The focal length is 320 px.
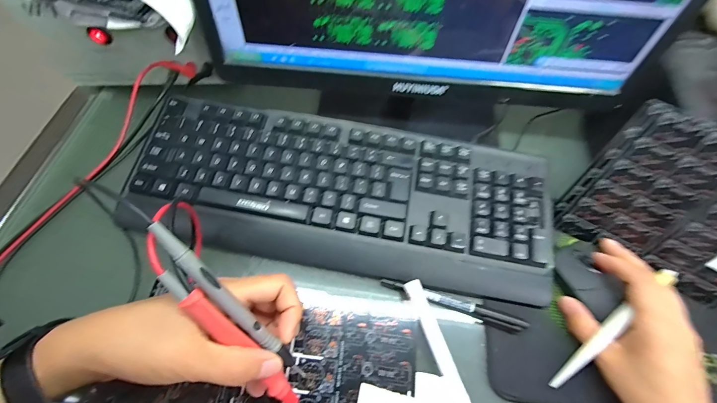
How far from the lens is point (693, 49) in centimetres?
31.9

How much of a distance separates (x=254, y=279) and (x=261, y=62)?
0.236 metres

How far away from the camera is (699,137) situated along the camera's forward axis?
0.268 metres

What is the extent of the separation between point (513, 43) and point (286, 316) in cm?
31.3

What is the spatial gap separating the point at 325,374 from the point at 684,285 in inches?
14.47

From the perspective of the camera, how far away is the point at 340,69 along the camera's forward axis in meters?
0.346

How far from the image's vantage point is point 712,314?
0.327 metres

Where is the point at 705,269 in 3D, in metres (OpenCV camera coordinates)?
(0.337, 0.066, 0.312)

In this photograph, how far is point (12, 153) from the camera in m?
0.348

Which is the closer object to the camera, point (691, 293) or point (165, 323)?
point (165, 323)

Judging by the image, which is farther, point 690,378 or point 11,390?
point 690,378

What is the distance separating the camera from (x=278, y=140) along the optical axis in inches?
13.74

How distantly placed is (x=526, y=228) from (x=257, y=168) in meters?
0.282

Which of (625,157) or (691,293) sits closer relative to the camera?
(625,157)

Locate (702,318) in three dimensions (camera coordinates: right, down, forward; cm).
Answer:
(35.4, 12.0, 33.0)

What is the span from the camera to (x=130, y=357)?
0.188 m

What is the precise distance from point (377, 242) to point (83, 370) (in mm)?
230

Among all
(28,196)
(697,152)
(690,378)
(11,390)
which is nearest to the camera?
(11,390)

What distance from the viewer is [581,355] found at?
0.276 metres

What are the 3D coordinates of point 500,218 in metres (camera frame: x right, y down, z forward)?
(0.143, 0.017, 0.324)

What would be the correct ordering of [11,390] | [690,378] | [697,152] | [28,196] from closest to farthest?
[11,390] → [690,378] → [697,152] → [28,196]

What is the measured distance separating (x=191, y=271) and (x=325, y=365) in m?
0.130

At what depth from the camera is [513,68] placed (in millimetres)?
326
